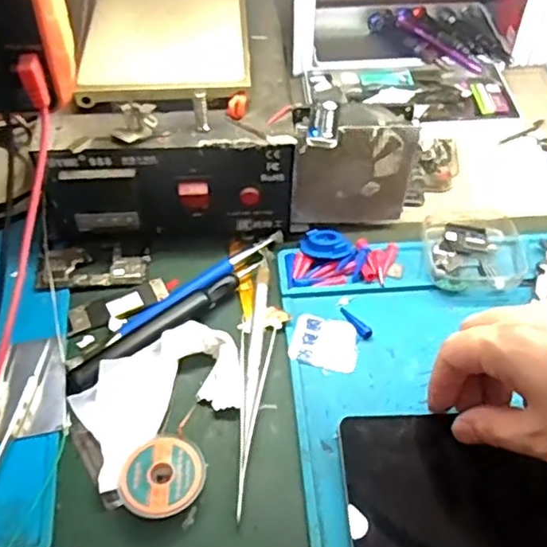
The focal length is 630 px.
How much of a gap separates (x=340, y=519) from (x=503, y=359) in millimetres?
117

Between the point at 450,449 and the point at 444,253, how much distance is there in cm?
14.4

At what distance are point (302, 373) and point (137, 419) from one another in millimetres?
99

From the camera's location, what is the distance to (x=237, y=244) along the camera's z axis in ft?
1.441

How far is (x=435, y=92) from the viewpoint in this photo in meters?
0.552

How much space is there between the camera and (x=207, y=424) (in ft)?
1.155

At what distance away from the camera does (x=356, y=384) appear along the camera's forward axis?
0.369 m

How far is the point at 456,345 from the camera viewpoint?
0.306m

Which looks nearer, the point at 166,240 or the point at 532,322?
the point at 532,322

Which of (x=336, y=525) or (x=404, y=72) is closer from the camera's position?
(x=336, y=525)

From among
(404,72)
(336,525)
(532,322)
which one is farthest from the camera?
(404,72)

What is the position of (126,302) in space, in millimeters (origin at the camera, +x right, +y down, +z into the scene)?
(-96, 19, 407)

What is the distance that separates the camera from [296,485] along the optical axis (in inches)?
12.93

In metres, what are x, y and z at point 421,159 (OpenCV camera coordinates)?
(0.113, -0.087, 0.486)

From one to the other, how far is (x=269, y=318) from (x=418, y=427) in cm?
11.3

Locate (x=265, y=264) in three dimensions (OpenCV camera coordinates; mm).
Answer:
(-6, -6, 422)

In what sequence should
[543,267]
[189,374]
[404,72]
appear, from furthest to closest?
1. [404,72]
2. [543,267]
3. [189,374]

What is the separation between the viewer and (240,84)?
1.282ft

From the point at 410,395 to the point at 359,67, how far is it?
0.346 m

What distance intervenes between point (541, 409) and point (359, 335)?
13.8 cm

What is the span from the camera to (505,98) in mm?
547

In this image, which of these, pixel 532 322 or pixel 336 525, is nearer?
pixel 532 322

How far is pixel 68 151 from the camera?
0.375 m
